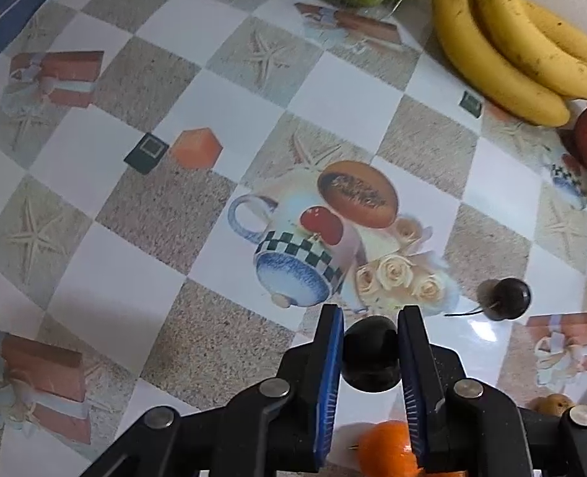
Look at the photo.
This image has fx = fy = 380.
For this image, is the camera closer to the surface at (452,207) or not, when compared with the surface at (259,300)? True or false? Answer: False
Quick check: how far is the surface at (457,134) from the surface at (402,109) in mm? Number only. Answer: 47
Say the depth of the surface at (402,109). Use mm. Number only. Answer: 255
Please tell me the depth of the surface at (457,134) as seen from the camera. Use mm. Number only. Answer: 255
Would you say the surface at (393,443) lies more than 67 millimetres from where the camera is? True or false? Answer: True
